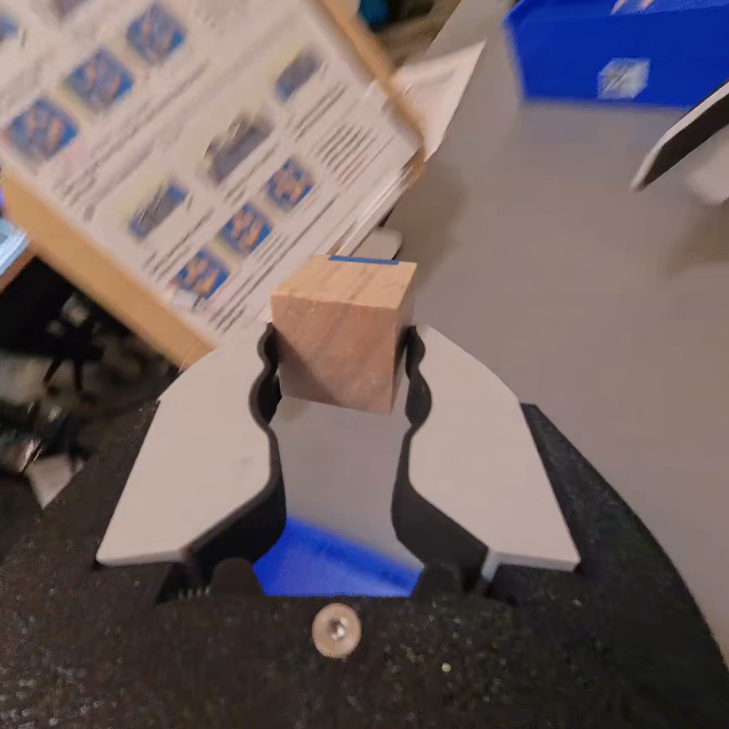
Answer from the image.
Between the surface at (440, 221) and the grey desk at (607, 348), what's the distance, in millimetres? 250 mm
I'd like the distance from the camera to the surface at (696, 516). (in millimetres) 260 mm
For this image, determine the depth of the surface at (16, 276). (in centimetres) 118.6 cm
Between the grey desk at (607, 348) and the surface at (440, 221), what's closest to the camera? the grey desk at (607, 348)
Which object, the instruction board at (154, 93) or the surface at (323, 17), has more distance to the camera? the surface at (323, 17)
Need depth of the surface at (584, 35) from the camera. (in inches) 17.2 in
